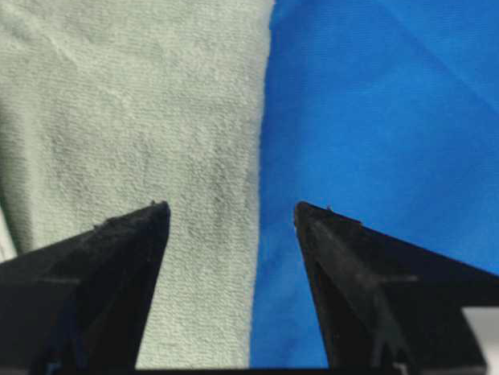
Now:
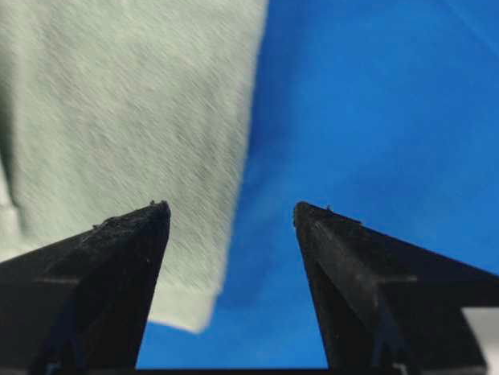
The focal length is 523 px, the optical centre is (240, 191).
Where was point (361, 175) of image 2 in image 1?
hidden
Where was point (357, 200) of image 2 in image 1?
hidden
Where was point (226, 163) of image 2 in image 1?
[239, 255]
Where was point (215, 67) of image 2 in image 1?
[221, 161]
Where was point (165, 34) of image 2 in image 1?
[170, 132]
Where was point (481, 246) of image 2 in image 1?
out of view
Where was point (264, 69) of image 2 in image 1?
[270, 149]
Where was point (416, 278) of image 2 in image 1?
on the gripper
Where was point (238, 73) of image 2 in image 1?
[243, 164]
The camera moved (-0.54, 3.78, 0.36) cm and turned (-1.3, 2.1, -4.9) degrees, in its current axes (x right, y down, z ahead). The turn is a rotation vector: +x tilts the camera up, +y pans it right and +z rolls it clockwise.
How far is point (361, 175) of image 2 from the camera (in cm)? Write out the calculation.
In image 1: hidden, so can't triangulate
Depth by eye ≈ 28.6 cm
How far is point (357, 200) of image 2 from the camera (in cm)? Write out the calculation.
In image 1: hidden, so can't triangulate
Depth by eye ≈ 28.6 cm
